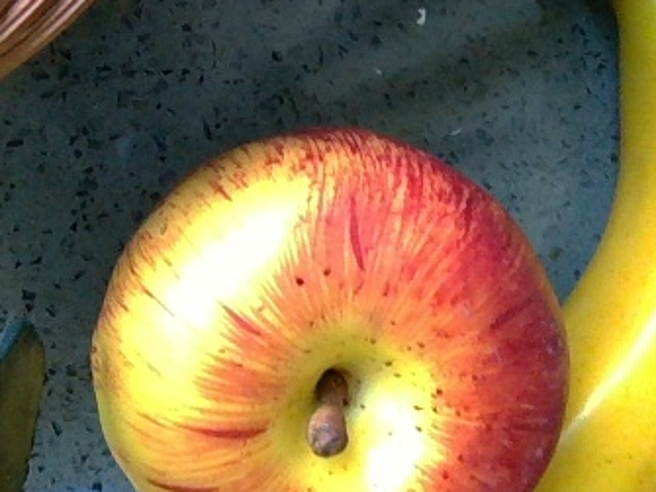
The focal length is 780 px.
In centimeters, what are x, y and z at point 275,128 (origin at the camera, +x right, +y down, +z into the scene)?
(-1.1, -2.5, 16.6)

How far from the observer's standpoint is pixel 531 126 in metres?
0.180

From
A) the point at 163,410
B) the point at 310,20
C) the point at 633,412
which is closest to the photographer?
the point at 163,410

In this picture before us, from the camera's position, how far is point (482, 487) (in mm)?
112

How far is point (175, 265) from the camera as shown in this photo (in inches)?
4.11

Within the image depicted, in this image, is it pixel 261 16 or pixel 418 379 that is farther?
pixel 261 16

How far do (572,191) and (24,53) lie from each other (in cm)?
13.3

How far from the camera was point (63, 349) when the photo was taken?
0.159 m

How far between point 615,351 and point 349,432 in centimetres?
6.2

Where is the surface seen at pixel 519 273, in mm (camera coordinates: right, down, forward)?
(26, 4, 111)

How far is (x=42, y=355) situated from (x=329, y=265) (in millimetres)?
39

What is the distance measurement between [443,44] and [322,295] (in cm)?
9.1

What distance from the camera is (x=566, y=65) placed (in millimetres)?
181

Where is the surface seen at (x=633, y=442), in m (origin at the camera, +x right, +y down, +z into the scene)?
(0.054, 0.035, 0.146)

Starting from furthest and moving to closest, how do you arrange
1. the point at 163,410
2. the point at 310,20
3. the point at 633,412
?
the point at 310,20 → the point at 633,412 → the point at 163,410

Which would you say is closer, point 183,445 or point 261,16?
point 183,445

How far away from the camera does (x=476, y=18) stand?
17.5cm

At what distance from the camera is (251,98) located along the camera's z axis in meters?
0.165

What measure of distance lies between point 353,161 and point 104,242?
71 mm

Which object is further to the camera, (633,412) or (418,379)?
(633,412)

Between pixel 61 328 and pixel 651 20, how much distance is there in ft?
0.448

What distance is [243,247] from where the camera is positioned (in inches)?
4.06

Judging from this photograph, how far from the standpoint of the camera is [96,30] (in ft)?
0.514
